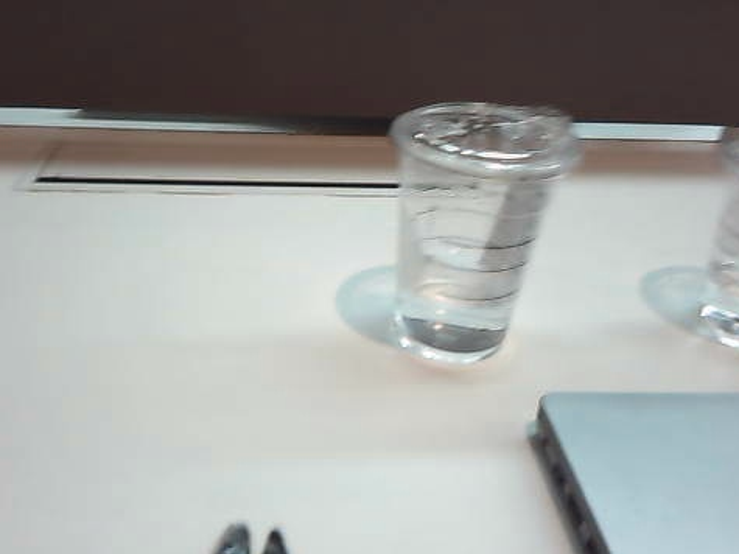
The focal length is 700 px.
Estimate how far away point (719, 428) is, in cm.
32.9
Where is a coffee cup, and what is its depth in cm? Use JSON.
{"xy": [478, 232], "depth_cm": 35.4}
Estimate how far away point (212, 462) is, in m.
0.324
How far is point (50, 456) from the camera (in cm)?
32.2
